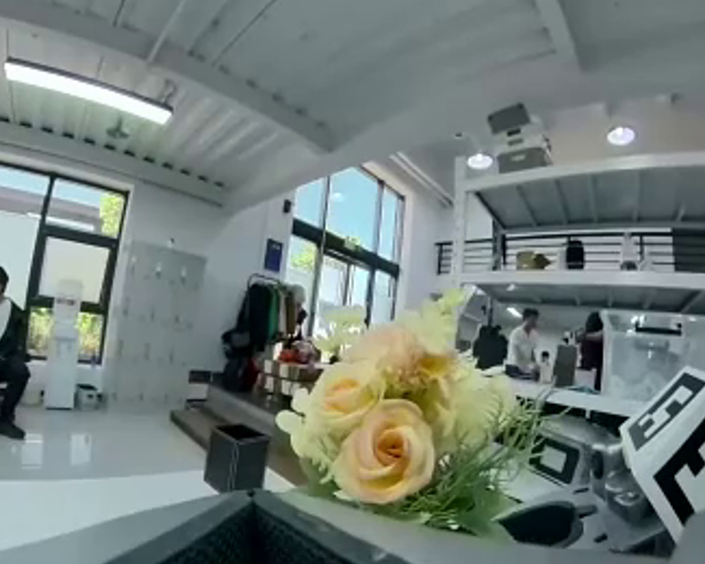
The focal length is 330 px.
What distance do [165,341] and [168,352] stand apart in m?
0.12

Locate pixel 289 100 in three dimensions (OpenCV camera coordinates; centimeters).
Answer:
(-41.9, -143.9, 246.3)

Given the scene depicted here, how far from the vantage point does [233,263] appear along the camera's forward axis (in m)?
4.12

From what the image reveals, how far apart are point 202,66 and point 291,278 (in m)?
3.53

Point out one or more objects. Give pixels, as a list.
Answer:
- flowers (391, 426)

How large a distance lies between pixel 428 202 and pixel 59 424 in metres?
8.41

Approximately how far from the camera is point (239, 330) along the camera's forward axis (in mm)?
3787

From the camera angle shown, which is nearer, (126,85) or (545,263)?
(545,263)

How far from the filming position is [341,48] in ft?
6.45

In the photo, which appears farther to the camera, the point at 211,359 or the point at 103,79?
the point at 211,359

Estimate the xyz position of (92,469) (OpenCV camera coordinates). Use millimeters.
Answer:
(-1573, 1177, 1390)

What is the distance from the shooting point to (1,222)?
7.110 ft

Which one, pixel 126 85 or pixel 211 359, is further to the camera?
pixel 211 359

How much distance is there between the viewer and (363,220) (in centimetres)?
663.9

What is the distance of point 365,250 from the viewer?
259.36 inches

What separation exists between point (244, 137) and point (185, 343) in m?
2.20

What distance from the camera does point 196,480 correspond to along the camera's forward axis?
0.49 metres

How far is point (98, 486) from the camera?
0.36 metres
